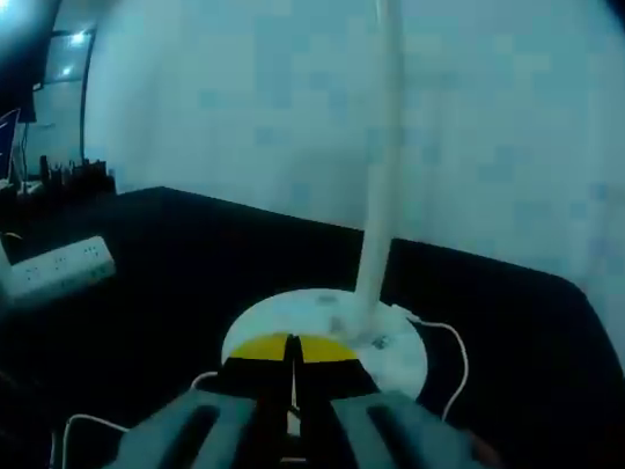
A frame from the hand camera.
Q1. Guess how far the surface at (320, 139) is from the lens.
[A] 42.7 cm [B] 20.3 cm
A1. [A]

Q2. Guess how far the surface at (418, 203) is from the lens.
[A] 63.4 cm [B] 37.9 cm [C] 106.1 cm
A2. [B]

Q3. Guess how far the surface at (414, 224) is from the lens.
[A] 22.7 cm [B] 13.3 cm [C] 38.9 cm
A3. [C]

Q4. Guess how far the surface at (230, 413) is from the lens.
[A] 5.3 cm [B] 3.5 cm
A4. [A]

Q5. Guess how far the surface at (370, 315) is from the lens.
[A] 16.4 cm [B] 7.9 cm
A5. [A]

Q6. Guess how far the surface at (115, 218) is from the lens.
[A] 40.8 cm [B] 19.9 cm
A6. [A]

